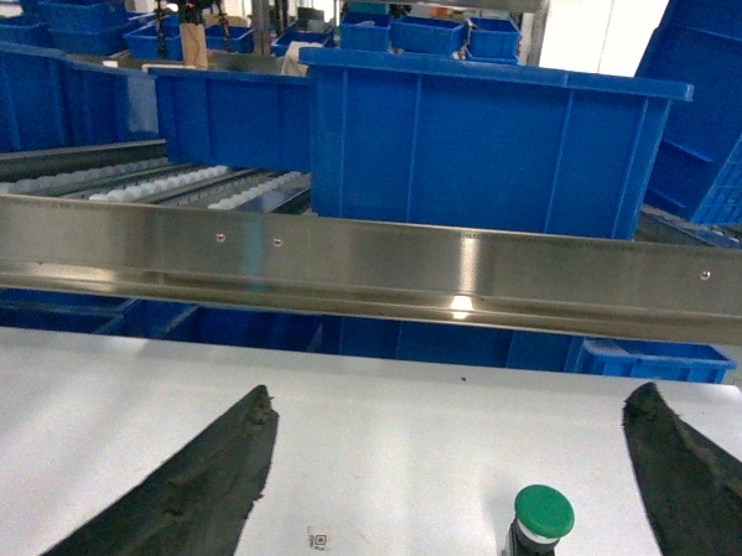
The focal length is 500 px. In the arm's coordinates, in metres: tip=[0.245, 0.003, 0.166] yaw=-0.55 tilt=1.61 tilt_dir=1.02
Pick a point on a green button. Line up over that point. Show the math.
Green button: at (543, 509)
Spot straight below the gripper: below the image
Offset right in the image ≈ 0.086 m
Offset up in the image ≈ 0.137 m
Image right, in the arm's axes = (cos(yaw), sin(yaw)) = (cos(-0.55), sin(-0.55)) = (0.853, -0.523)
Image up, in the arm's axes = (-sin(yaw), cos(yaw)) = (0.523, 0.853)
Move = offset right × image right + offset up × image up = 0.086 × (0.853, -0.523) + 0.137 × (0.523, 0.853) = (0.145, 0.072) m
Goal = tip + move = (0.245, 0.003) + (0.145, 0.072) = (0.390, 0.075) m
Length of the move = √(0.145² + 0.072²) = 0.162 m
Lined up before moving (within 0.02 m)? 0.162 ≥ 0.02, so no
